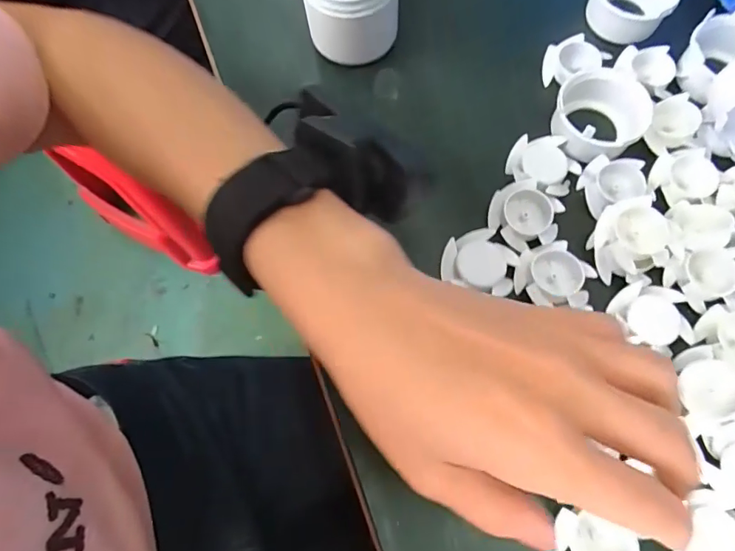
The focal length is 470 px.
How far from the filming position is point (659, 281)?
257 millimetres

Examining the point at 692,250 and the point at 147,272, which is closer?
the point at 692,250

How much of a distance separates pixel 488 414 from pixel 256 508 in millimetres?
370

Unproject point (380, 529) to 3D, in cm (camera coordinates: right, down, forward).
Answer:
(0.6, 12.3, 23.0)

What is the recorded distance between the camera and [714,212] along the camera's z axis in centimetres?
25.3

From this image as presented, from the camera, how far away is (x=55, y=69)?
0.210 metres

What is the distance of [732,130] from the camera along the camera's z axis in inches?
10.55

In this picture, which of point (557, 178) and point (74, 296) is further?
point (74, 296)

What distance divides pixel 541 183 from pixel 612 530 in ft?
0.591

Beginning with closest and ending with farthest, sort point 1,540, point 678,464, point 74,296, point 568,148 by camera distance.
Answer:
point 678,464
point 1,540
point 568,148
point 74,296

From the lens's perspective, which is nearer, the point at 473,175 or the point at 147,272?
the point at 473,175

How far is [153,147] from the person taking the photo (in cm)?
20.5

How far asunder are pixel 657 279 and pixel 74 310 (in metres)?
1.110

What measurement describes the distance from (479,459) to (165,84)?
20.0 cm

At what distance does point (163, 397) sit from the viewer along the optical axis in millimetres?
414

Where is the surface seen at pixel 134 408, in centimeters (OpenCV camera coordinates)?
(-19.2, 11.0, 39.9)

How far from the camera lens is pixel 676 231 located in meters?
0.244

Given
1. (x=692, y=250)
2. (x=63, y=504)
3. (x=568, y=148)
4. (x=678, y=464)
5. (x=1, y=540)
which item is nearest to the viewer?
(x=678, y=464)

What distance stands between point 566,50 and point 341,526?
44.5 centimetres

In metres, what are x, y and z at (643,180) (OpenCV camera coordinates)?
(0.166, -0.057, 0.274)

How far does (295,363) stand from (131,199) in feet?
1.600

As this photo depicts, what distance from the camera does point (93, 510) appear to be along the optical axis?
25.1 cm

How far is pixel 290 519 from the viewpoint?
1.474 feet
